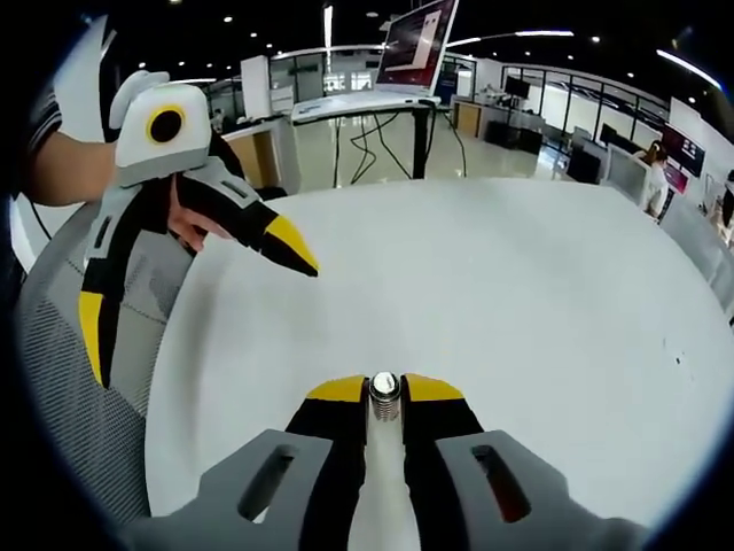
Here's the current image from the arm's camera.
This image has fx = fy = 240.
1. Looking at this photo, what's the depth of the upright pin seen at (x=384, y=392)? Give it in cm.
Depth: 11 cm.
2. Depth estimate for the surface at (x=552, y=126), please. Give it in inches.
Maybe 134 in.
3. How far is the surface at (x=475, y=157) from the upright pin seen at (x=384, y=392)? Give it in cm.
It comes to 389 cm.
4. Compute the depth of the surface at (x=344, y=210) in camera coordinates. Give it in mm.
Estimated at 340 mm.
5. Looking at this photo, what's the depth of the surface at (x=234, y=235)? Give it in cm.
I'd say 15 cm.
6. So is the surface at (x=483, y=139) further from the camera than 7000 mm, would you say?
nope
